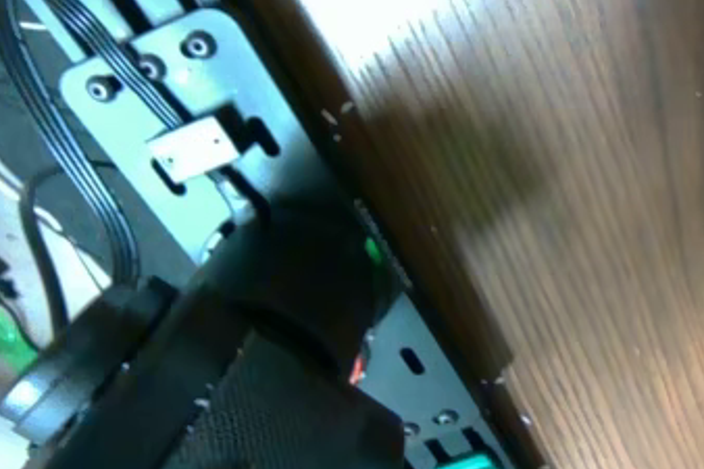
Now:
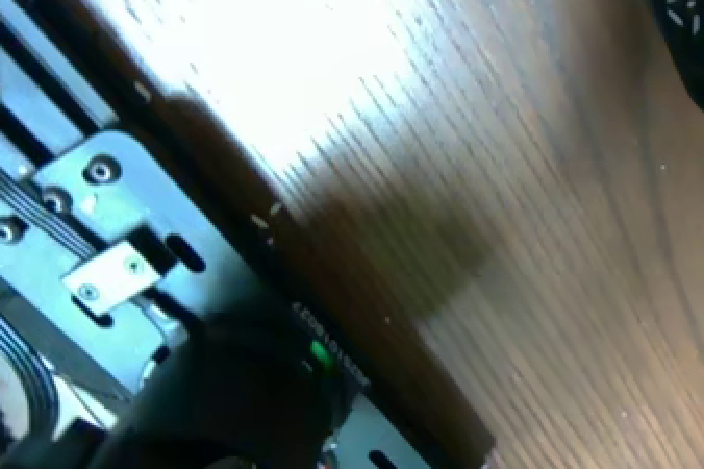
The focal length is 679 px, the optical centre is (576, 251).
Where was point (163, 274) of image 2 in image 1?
[241, 153]
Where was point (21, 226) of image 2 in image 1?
[116, 87]
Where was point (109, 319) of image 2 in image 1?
[183, 188]
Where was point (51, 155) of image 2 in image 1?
[150, 24]
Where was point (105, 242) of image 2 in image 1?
[191, 115]
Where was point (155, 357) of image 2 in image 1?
[220, 230]
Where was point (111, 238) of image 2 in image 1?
[198, 112]
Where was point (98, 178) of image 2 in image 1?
[195, 52]
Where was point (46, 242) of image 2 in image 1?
[138, 106]
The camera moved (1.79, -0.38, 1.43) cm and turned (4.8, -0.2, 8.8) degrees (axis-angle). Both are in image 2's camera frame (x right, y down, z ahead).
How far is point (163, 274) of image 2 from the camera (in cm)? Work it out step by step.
In image 1: (241, 153)
Lens distortion: small
Corrected for the turn = (241, 153) rotated by (-4.8, 0.2, -8.8) degrees = (239, 262)
Disparity in x = 239 - 163 = 76 px
Pixels from centre = 239 - 576 = -337 px
Depth = (focal length * move right - pixels from centre * move ahead) / disparity = (679 * 1.79 - (-337) * 1.43) / 76 = (1215.41 - (-481.91)) / 76 = 1697.32 / 76 = 22.3 cm
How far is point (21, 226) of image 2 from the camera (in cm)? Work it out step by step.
In image 1: (116, 87)
Lens distortion: too large to triangulate
Estimated depth ≈ 20.2 cm
